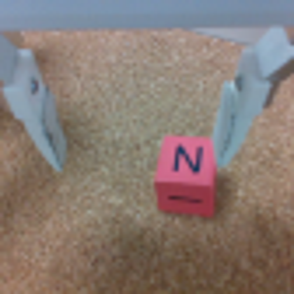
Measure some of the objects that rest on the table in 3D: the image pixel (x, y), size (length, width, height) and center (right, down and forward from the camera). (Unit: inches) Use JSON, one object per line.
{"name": "red letter cube", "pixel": [187, 176], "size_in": [1.5, 1.4, 1.3], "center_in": [1.0, 0.7, 9.0]}

